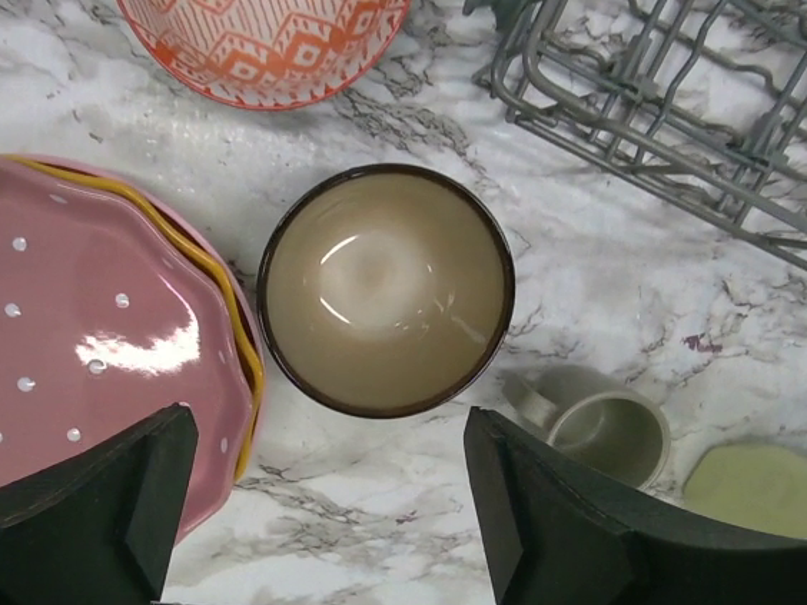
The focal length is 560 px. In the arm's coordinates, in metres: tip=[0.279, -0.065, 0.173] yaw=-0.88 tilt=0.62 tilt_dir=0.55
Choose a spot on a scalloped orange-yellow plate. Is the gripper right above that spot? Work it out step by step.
Scalloped orange-yellow plate: at (239, 343)
Going straight down, the gripper lands at: (313, 315)
Offset right in the picture ≈ -0.034 m
Offset up in the picture ≈ -0.005 m
Picture right, in the arm's axes = (cos(yaw), sin(yaw)) = (cos(-0.88), sin(-0.88)) = (0.637, -0.771)
Picture up, in the arm's axes = (-sin(yaw), cos(yaw)) = (0.771, 0.637)
Move = offset right × picture right + offset up × picture up = -0.034 × (0.637, -0.771) + (-0.005) × (0.771, 0.637) = (-0.026, 0.023) m
Goal = tip + move = (0.279, -0.065) + (-0.026, 0.023) = (0.253, -0.042) m
Length of the move = √((-0.026)² + 0.023²) = 0.035 m
Lined up (within 0.02 m)? 0.035 ≥ 0.02, so no
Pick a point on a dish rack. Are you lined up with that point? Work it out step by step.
Dish rack: at (666, 100)
Going straight down, the gripper lands at: (313, 315)
Offset right in the picture ≈ 0.179 m
Offset up in the picture ≈ 0.105 m
Picture right, in the arm's axes = (cos(yaw), sin(yaw)) = (cos(-0.88), sin(-0.88)) = (0.637, -0.771)
Picture up, in the arm's axes = (-sin(yaw), cos(yaw)) = (0.771, 0.637)
Move = offset right × picture right + offset up × picture up = 0.179 × (0.637, -0.771) + 0.105 × (0.771, 0.637) = (0.195, -0.071) m
Goal = tip + move = (0.279, -0.065) + (0.195, -0.071) = (0.474, -0.136) m
Length of the move = √(0.195² + (-0.071)²) = 0.208 m
Lined up (within 0.02 m)? 0.208 ≥ 0.02, so no
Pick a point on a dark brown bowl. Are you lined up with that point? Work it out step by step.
Dark brown bowl: at (384, 285)
Going straight down, the gripper lands at: (313, 315)
Offset right in the picture ≈ 0.039 m
Offset up in the picture ≈ 0.012 m
Picture right, in the arm's axes = (cos(yaw), sin(yaw)) = (cos(-0.88), sin(-0.88)) = (0.637, -0.771)
Picture up, in the arm's axes = (-sin(yaw), cos(yaw)) = (0.771, 0.637)
Move = offset right × picture right + offset up × picture up = 0.039 × (0.637, -0.771) + 0.012 × (0.771, 0.637) = (0.034, -0.022) m
Goal = tip + move = (0.279, -0.065) + (0.034, -0.022) = (0.313, -0.087) m
Length of the move = √(0.034² + (-0.022)²) = 0.040 m
Lined up (within 0.02 m)? 0.040 ≥ 0.02, so no
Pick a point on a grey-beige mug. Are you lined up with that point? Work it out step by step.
Grey-beige mug: at (600, 431)
Going straight down, the gripper lands at: (313, 315)
Offset right in the picture ≈ 0.165 m
Offset up in the picture ≈ -0.074 m
Picture right, in the arm's axes = (cos(yaw), sin(yaw)) = (cos(-0.88), sin(-0.88)) = (0.637, -0.771)
Picture up, in the arm's axes = (-sin(yaw), cos(yaw)) = (0.771, 0.637)
Move = offset right × picture right + offset up × picture up = 0.165 × (0.637, -0.771) + (-0.074) × (0.771, 0.637) = (0.048, -0.174) m
Goal = tip + move = (0.279, -0.065) + (0.048, -0.174) = (0.327, -0.239) m
Length of the move = √(0.048² + (-0.174)²) = 0.180 m
Lined up (within 0.02 m)? 0.180 ≥ 0.02, so no
